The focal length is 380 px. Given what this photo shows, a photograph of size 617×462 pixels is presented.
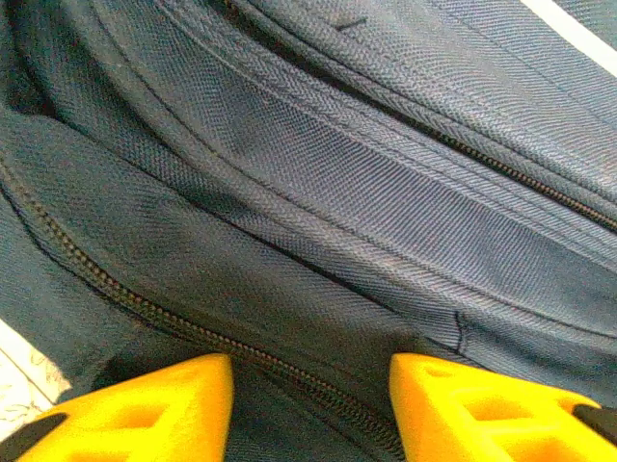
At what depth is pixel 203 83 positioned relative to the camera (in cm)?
8.3

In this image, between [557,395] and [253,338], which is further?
[253,338]

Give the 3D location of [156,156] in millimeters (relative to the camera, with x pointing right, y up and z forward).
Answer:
(-35, 17, 86)

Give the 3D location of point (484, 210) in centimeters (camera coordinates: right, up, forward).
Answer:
(4.5, 0.6, 9.7)

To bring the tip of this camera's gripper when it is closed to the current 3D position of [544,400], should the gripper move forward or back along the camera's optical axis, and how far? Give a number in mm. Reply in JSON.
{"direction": "back", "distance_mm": 28}

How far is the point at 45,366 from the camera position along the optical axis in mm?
116

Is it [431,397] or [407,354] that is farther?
[407,354]

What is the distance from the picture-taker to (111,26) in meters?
0.08

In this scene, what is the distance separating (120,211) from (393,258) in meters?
0.06

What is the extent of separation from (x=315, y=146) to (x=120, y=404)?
0.07 meters

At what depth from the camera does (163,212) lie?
0.09 metres

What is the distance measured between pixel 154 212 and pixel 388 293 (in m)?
0.06

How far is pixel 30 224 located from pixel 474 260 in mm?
105

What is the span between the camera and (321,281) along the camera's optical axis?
0.09 metres

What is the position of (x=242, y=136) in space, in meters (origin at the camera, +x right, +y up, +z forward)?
(-0.016, 0.022, 0.086)

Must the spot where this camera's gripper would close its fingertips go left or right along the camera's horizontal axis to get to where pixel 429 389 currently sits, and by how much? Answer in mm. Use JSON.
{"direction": "right", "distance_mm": 21}

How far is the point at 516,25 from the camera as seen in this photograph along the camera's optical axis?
0.10 meters

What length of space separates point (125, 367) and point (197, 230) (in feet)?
0.13

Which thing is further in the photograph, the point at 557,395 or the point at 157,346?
the point at 157,346

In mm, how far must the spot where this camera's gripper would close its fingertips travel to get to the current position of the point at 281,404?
14

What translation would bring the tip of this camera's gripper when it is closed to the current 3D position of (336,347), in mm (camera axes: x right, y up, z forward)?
(4, 6, -2)

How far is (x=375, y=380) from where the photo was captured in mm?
94

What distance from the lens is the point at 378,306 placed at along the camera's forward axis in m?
0.09

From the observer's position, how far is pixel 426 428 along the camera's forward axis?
0.250ft

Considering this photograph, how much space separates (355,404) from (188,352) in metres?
0.04
